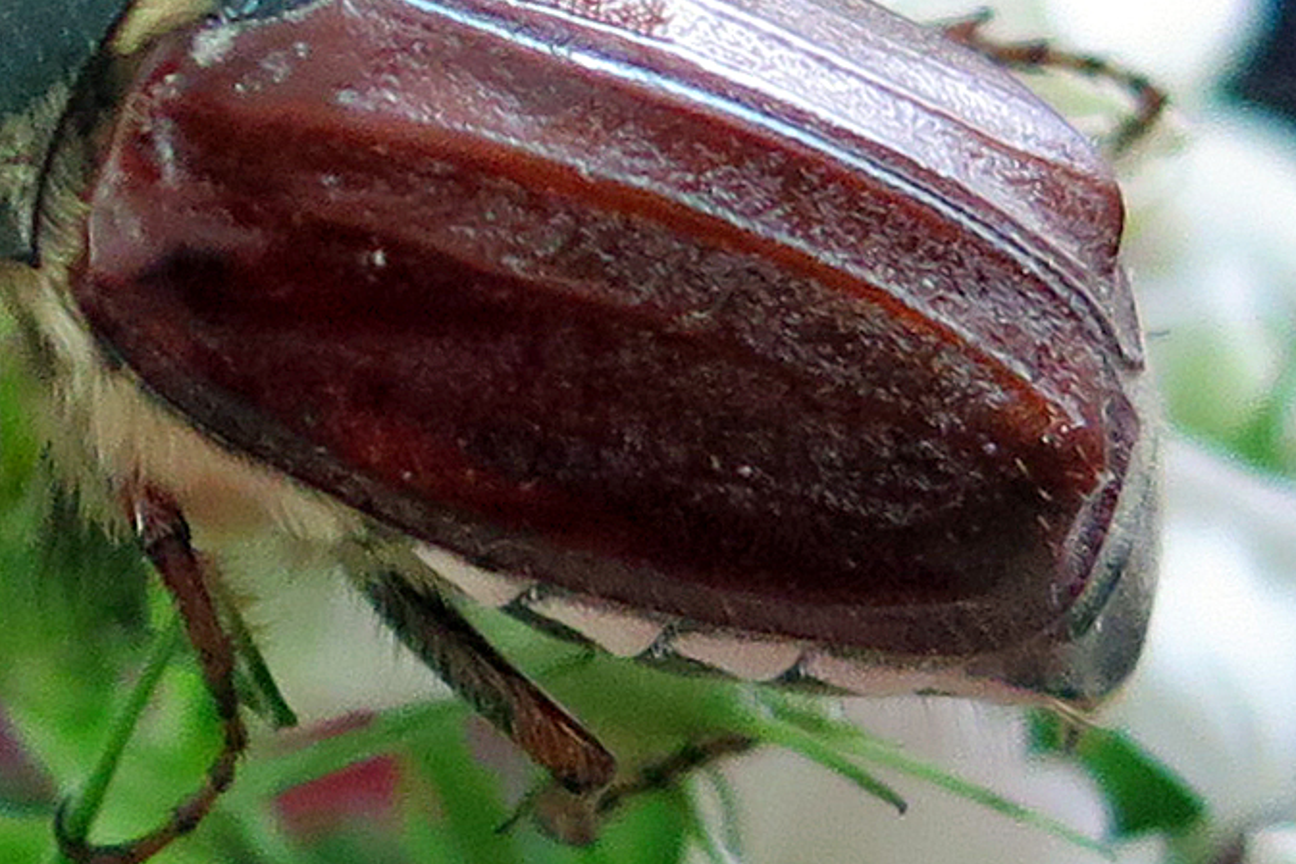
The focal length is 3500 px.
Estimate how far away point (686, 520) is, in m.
0.050
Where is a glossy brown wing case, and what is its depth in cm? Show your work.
Position in the image: (630, 260)
Edges: (187, 31), (1142, 526)
Size in pixels = √((1142 − 187)² + (526 − 31)²) = 1076 px
True size ≈ 1.6 cm
Distance = focal length × true size / size in pixels = 3500 × 1.6 / 1076 = 5.2 cm
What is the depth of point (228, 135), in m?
0.054
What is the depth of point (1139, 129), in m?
0.057
